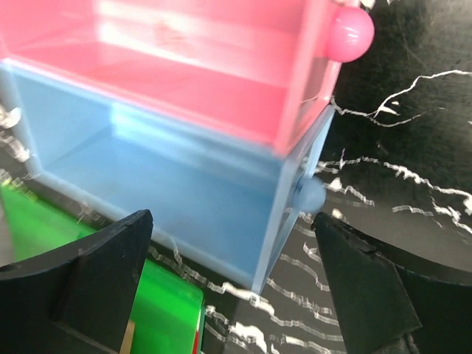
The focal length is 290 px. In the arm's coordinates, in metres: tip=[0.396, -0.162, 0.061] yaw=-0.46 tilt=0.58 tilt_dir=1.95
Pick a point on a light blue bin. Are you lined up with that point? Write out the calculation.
Light blue bin: at (220, 195)
Where the gripper would land: (268, 177)
Offset right in the picture ≈ -0.026 m
Offset up in the picture ≈ -0.013 m
Picture right, in the arm's axes = (cos(yaw), sin(yaw)) = (cos(-0.46), sin(-0.46)) = (0.896, -0.444)
Picture up, in the arm's axes = (-sin(yaw), cos(yaw)) = (0.444, 0.896)
Move = offset right × picture right + offset up × picture up = -0.026 × (0.896, -0.444) + (-0.013) × (0.444, 0.896) = (-0.029, 0.000) m
New position = tip + move = (0.396, -0.162) + (-0.029, 0.000) = (0.367, -0.162) m
Distance to move = √((-0.029)² + 0.000²) = 0.029 m
Lined up (within 0.02 m)? 0.029 ≥ 0.02, so no
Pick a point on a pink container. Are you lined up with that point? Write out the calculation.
Pink container: at (243, 69)
Where the gripper would land: (268, 177)
Offset right in the picture ≈ -0.019 m
Offset up in the picture ≈ 0.065 m
Picture right, in the arm's axes = (cos(yaw), sin(yaw)) = (cos(-0.46), sin(-0.46)) = (0.896, -0.444)
Picture up, in the arm's axes = (-sin(yaw), cos(yaw)) = (0.444, 0.896)
Move = offset right × picture right + offset up × picture up = -0.019 × (0.896, -0.444) + 0.065 × (0.444, 0.896) = (0.012, 0.067) m
New position = tip + move = (0.396, -0.162) + (0.012, 0.067) = (0.408, -0.095) m
Distance to move = √(0.012² + 0.067²) = 0.068 m
Lined up (within 0.02 m)? 0.068 ≥ 0.02, so no
